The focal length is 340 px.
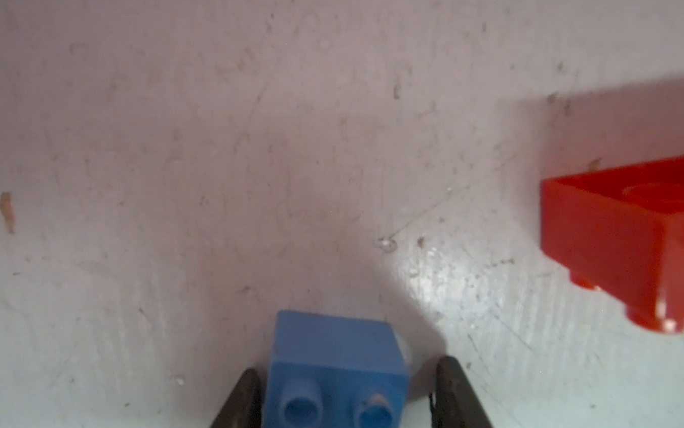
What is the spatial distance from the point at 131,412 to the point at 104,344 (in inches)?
0.83

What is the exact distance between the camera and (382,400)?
0.254ft

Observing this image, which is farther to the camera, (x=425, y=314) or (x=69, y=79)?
(x=425, y=314)

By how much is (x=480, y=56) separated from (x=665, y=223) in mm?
45

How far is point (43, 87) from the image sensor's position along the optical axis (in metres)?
0.07

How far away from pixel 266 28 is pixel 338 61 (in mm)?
17

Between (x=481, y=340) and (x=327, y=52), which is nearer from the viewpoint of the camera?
(x=327, y=52)

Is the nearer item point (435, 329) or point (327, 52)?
point (327, 52)

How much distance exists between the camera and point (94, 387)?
0.09 meters

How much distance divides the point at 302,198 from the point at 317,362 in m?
0.04

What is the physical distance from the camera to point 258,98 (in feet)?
0.25

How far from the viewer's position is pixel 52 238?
8.0 cm

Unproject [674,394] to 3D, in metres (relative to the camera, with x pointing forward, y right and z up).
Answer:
(0.110, 0.097, -0.049)

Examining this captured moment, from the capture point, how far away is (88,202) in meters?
0.08

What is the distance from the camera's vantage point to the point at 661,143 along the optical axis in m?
0.09

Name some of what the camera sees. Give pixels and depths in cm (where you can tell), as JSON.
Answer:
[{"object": "small light blue lego", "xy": [334, 425]}, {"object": "upside-down red lego", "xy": [671, 237], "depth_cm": 6.2}]

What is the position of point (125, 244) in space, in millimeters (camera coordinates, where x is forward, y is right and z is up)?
(82, -54, -7)

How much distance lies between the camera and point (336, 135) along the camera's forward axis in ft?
0.26
